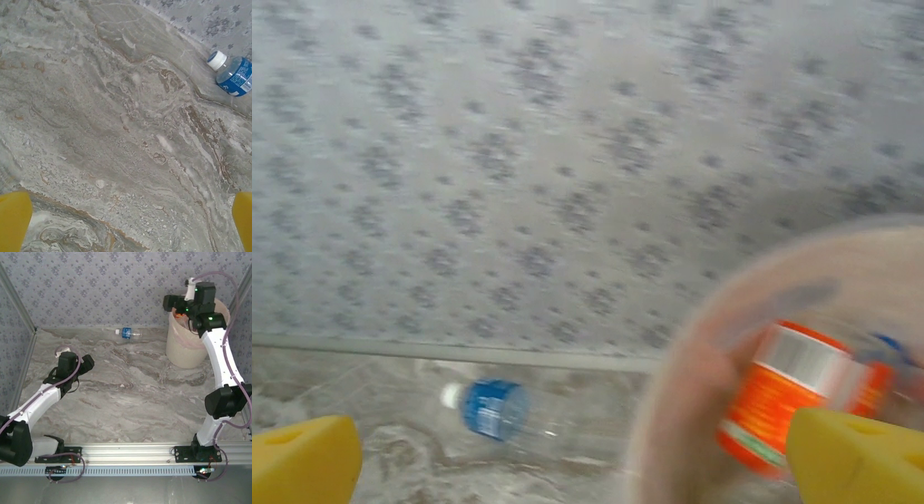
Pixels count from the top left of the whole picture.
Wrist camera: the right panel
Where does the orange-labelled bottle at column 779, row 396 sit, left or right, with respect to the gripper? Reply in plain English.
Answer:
To bring the tool in line with the orange-labelled bottle at column 779, row 396, nudge it right.
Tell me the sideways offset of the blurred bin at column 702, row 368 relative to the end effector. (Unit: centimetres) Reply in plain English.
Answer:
The left/right displacement of the blurred bin at column 702, row 368 relative to the tool tip is 6.2cm right.
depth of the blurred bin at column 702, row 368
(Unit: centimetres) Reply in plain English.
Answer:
The blurred bin at column 702, row 368 has a depth from the camera of 20.6cm.
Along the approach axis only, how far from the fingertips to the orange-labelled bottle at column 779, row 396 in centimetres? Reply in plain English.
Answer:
Along the gripper's pointing direction, the orange-labelled bottle at column 779, row 396 lies ahead of the fingertips by 9.8cm.
